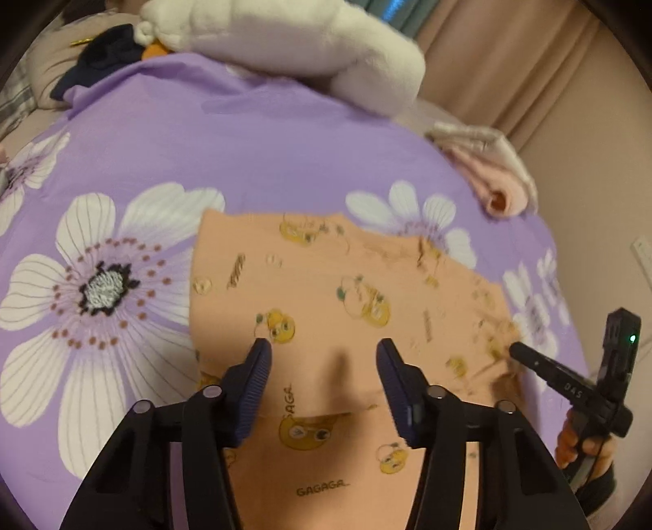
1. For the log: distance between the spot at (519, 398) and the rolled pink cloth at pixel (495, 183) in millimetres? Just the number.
380
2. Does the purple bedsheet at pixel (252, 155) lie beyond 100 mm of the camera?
yes
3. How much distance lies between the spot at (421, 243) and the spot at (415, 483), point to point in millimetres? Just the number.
257
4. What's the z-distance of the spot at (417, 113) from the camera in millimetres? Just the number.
625
